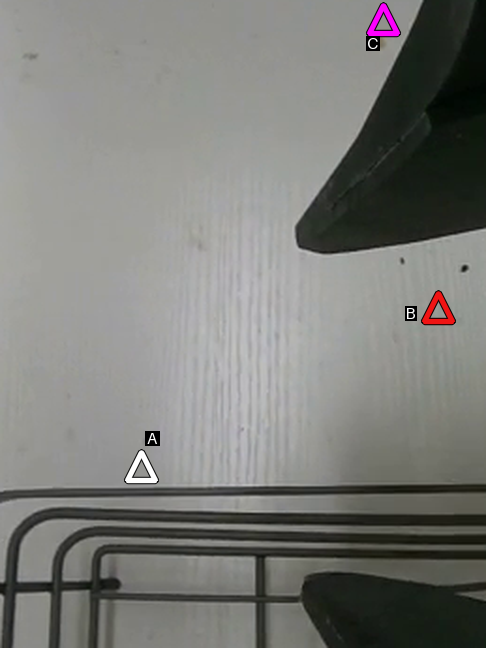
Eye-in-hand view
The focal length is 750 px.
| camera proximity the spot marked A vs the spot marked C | spot marked A |
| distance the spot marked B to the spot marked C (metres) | 0.132 |
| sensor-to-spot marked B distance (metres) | 0.304 |
